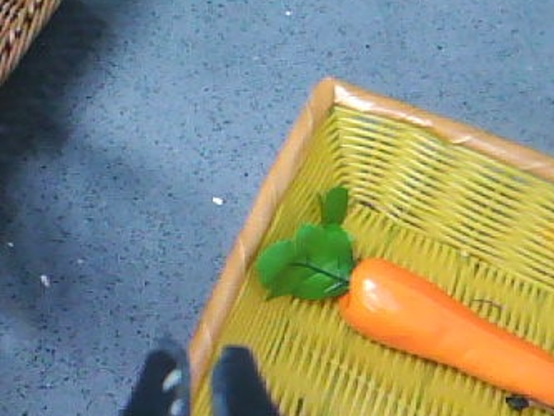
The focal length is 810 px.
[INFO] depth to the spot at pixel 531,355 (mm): 419
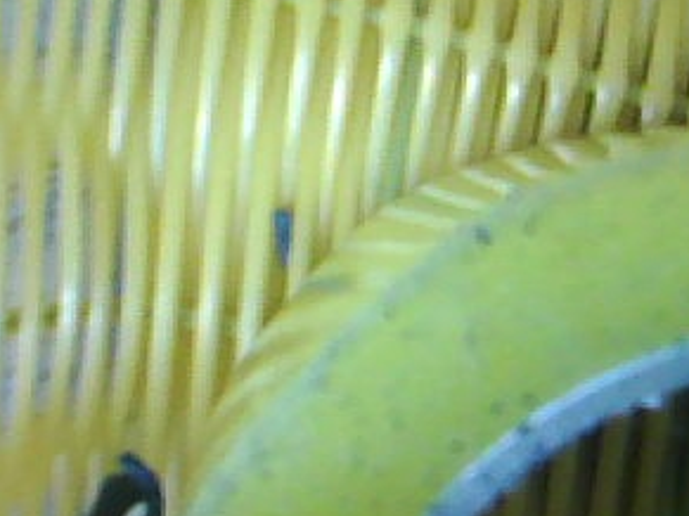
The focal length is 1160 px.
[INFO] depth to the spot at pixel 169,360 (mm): 153
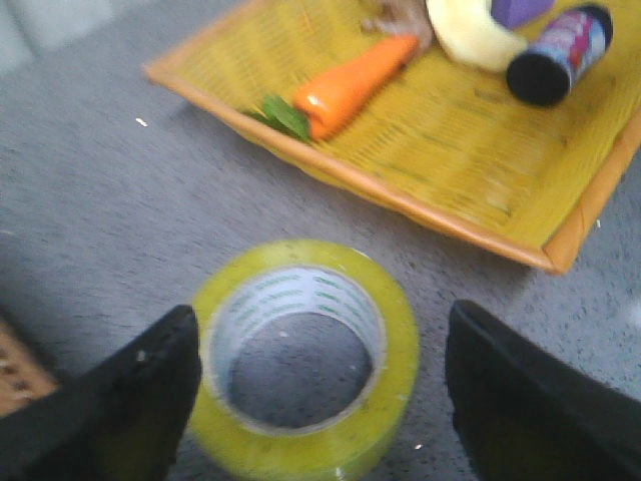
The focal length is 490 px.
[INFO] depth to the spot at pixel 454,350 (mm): 107
